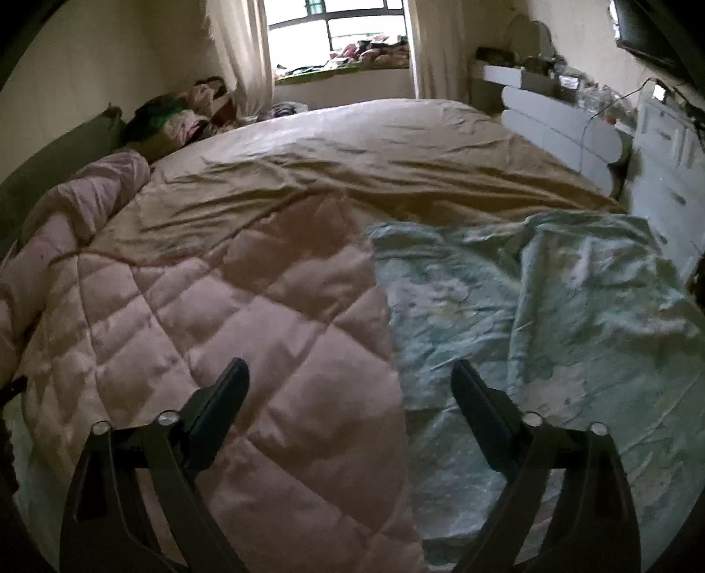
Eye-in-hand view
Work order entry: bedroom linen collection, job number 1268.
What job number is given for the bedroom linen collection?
Job number 1268
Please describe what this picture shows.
A bedroom is seen from behind two dark gripper jaws, with a bed covered in tan, pink and green bedding, clothes piled near a bright window, and white drawers on the right.
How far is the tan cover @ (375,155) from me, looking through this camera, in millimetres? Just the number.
532
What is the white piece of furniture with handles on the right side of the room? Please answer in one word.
Dresser
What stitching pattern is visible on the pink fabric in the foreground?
The pink fabric is quilted in a diamond pattern.
